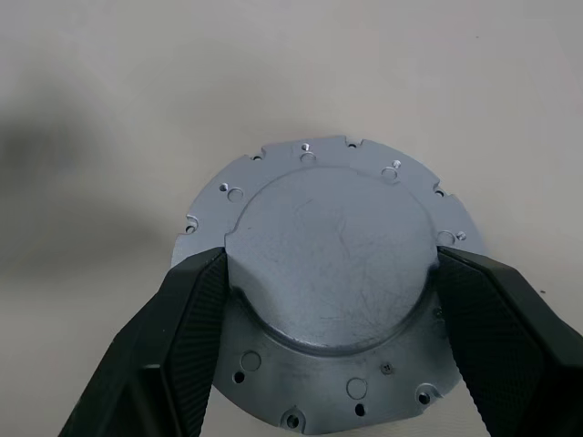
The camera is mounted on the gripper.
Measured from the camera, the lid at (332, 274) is 9.2 cm away.
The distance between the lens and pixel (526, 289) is 6.8 cm.
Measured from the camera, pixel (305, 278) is 9.2 cm away.
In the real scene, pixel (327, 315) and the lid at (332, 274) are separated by 1.1 cm, point to point.
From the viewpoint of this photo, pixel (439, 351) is 8.6 cm away.
